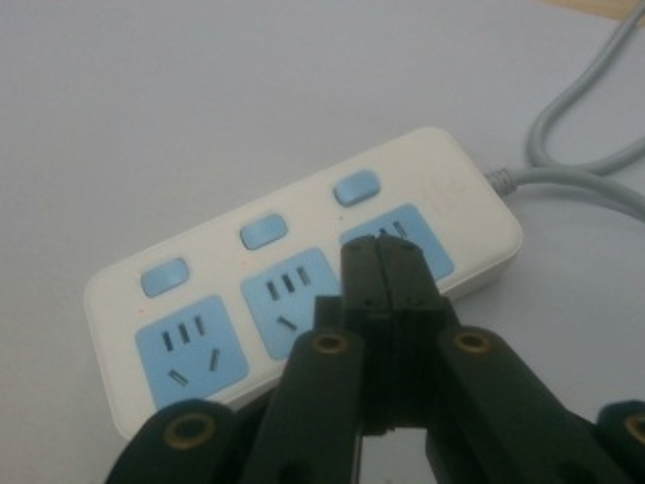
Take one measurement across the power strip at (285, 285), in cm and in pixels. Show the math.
True size: about 16.6 cm
Opposite edges: (100, 369), (492, 193)
Size in the image = sqrt((492 - 100)^2 + (369 - 193)^2) = 430 px
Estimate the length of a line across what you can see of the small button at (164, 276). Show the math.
True size: about 1.8 cm
Opposite edges: (144, 287), (185, 266)
Size in the image = sqrt((185 - 144)^2 + (287 - 266)^2) = 46 px
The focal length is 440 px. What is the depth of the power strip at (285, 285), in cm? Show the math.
Distance = focal length * true size / size in the image = 440 * 16.6 / 430 = 17.0 cm
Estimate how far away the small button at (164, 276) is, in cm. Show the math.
Distance = focal length * true size / size in the image = 440 * 1.8 / 46 = 17.2 cm
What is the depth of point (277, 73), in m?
0.254
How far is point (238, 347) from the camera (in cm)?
15.8
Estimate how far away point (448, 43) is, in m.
0.260
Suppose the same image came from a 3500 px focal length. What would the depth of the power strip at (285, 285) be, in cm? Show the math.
Distance = focal length * true size / size in the image = 3500 * 16.6 / 430 = 135.1 cm
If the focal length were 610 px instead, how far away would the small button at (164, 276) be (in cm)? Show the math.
Distance = focal length * true size / size in the image = 610 * 1.8 / 46 = 23.9 cm
